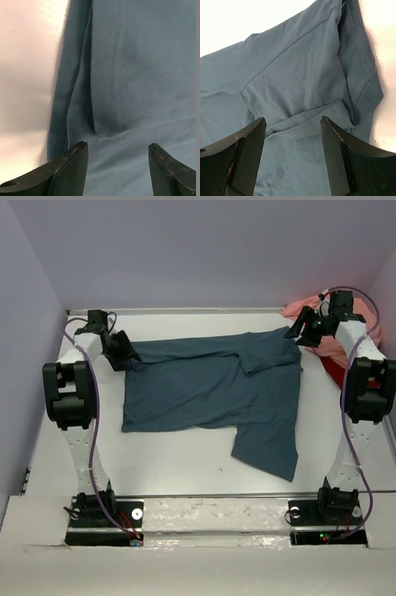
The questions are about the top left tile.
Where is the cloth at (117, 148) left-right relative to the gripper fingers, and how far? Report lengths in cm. 0.2 to the left
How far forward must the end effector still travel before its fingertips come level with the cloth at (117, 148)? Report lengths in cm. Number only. 1.6
